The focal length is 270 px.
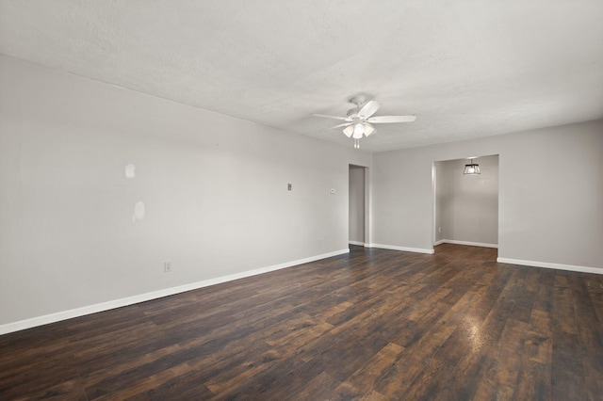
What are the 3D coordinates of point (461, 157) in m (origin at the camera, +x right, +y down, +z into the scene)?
(3.48, -0.93, 5.88)

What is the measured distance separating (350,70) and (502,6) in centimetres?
124

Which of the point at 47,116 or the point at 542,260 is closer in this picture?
the point at 47,116

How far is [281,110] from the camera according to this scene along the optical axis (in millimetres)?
3949

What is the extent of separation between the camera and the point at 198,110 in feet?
12.6

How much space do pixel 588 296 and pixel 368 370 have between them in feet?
11.4

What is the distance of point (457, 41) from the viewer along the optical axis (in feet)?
7.37

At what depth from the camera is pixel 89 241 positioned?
2.93 meters

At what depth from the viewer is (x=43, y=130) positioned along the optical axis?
270 centimetres

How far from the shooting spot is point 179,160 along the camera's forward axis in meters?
3.64

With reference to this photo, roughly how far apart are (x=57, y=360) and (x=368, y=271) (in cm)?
404

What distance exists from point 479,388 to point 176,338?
2.38 m

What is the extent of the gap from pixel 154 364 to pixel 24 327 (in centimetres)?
164

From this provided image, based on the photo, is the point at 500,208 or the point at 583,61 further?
the point at 500,208

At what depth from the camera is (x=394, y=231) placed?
691cm

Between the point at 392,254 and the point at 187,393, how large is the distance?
5314mm

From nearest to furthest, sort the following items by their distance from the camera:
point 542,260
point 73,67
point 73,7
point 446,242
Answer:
point 73,7
point 73,67
point 542,260
point 446,242

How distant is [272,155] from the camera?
480 cm

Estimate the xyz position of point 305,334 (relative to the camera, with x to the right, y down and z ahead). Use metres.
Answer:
(0.04, 1.24, 2.49)

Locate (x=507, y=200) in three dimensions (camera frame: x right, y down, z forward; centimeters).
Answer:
(403, 1, 528)

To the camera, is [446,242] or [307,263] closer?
[307,263]

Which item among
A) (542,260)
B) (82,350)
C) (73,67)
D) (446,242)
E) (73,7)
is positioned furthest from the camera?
(446,242)

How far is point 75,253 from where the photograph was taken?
2.85 meters
